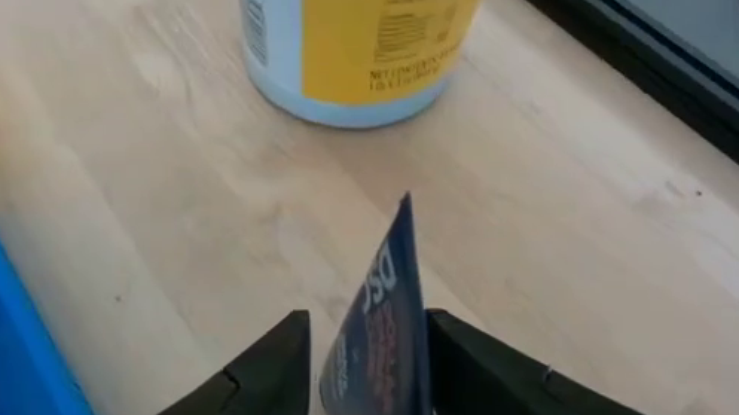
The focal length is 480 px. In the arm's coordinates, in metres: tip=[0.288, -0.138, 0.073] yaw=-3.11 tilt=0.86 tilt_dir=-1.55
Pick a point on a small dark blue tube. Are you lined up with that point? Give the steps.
Small dark blue tube: pixel (378, 333)
Where the gripper would land, going straight down: (365, 326)
Error right in the picture ≈ 0.003 m
Error up in the picture ≈ -0.002 m
Picture right, in the arm's axes = (cos(yaw), sin(yaw)) = (cos(-3.11), sin(-3.11)) = (-1.000, -0.032)
Picture up, in the arm's axes = (-sin(yaw), cos(yaw)) = (0.032, -1.000)
Move = error right * picture right + error up * picture up = 0.003 * (-1.000, -0.032) + (-0.002) * (0.032, -1.000) = (-0.003, 0.002) m
Goal = tip + move = (0.288, -0.138) + (-0.003, 0.002) = (0.285, -0.136) m
Distance to move = sqrt((-0.003)^2 + 0.002^2) = 0.004 m
Lined up (within 0.02 m)? 0.004 < 0.02, so yes
